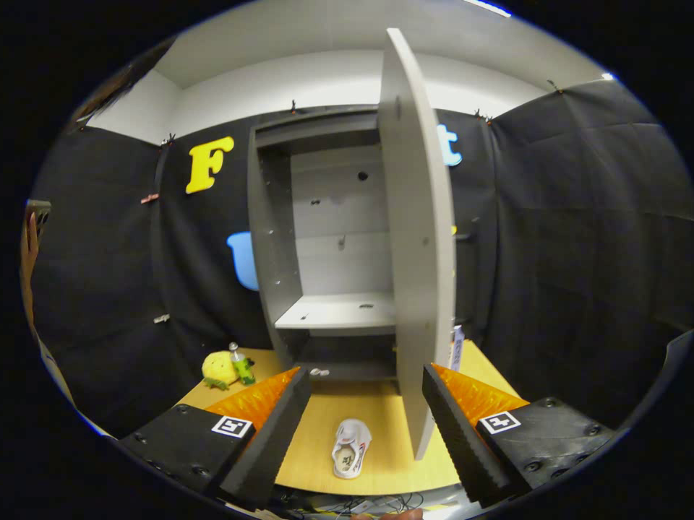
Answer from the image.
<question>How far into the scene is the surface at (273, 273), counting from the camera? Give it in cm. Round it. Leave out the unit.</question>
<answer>63</answer>
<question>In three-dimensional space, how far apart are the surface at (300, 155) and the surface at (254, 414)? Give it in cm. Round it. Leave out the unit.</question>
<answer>91</answer>
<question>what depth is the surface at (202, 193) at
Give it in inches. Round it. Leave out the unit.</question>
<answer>36</answer>
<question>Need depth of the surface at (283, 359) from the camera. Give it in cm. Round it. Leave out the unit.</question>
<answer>59</answer>
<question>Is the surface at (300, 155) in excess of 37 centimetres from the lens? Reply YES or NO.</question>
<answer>YES</answer>
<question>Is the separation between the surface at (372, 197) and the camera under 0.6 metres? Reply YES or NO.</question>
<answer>NO</answer>
